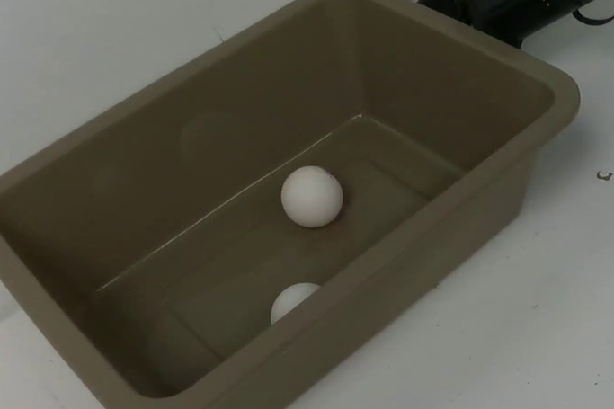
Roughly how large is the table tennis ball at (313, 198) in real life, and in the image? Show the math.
Actual size ≈ 4.0 cm
Opposite edges: (289, 175), (333, 218)
Size in the image = √((333 - 289)² + (218 - 175)²) = 62 px
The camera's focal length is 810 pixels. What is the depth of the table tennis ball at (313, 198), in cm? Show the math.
Distance from the camera = focal length × actual size / size in the image = 810 × 4.0 / 62 = 52.3 cm
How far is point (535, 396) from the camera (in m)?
0.447
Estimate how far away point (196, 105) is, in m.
0.522
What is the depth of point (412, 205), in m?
0.558
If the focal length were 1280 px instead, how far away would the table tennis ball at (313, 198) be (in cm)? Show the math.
Distance from the camera = focal length × actual size / size in the image = 1280 × 4.0 / 62 = 82.6 cm
